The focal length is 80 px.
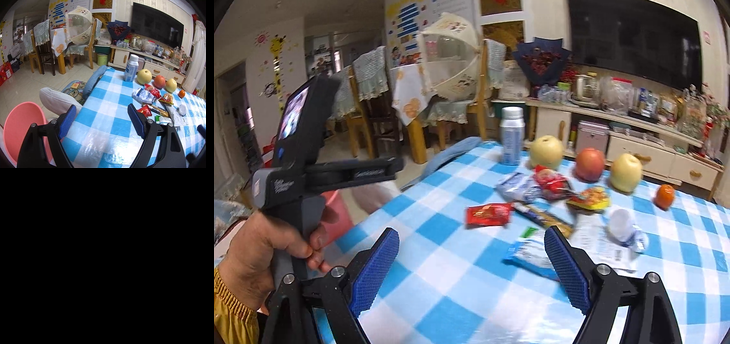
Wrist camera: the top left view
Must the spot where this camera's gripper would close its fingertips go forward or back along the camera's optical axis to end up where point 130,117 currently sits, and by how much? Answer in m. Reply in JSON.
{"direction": "back", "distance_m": 0.031}

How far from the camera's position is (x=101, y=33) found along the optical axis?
129.3 centimetres

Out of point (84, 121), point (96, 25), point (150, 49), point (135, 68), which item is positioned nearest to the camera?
point (84, 121)

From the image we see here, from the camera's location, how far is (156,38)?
3.554 feet

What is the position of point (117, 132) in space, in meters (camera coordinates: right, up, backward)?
(0.043, -0.133, -0.186)

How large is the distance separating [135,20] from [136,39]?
439 millimetres

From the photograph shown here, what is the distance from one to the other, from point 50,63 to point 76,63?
615 millimetres

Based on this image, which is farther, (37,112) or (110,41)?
(110,41)

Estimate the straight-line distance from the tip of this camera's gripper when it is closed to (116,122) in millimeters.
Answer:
121

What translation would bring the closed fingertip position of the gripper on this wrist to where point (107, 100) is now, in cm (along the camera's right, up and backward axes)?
(1.9, -2.3, -15.2)

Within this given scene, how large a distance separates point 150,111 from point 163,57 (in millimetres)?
1490

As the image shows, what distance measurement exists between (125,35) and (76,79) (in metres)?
1.142

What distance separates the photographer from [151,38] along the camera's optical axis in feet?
3.737

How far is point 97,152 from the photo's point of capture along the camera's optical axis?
0.139 metres

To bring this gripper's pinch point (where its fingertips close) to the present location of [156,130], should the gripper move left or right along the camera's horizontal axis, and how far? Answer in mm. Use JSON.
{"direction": "right", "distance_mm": 54}

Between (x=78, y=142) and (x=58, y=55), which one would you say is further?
(x=58, y=55)

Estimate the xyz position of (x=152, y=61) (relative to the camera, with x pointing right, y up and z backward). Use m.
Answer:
(0.936, 0.412, -1.186)

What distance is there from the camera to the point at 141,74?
36.1 centimetres

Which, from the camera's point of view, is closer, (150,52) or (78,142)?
(78,142)

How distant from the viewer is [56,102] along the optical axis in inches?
10.37

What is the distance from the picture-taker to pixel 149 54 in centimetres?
111.0

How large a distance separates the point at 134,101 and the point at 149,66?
4.022 ft

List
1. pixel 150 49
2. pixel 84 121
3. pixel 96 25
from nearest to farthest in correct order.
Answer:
1. pixel 84 121
2. pixel 96 25
3. pixel 150 49

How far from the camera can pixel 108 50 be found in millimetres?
1348

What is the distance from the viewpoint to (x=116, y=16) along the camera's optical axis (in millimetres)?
1113

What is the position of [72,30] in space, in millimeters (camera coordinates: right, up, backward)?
(-441, 804, -934)

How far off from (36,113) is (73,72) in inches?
48.99
